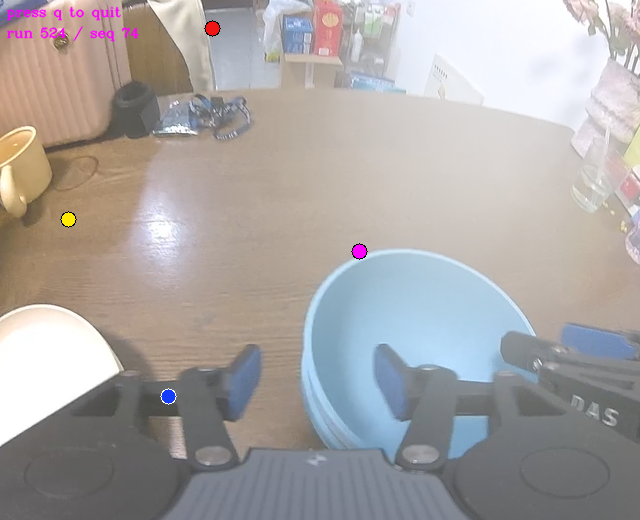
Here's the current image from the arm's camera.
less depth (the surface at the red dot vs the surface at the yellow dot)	The surface at the yellow dot
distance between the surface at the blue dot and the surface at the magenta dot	30 cm
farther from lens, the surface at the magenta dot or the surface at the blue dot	The surface at the magenta dot
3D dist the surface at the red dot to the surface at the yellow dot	393 cm
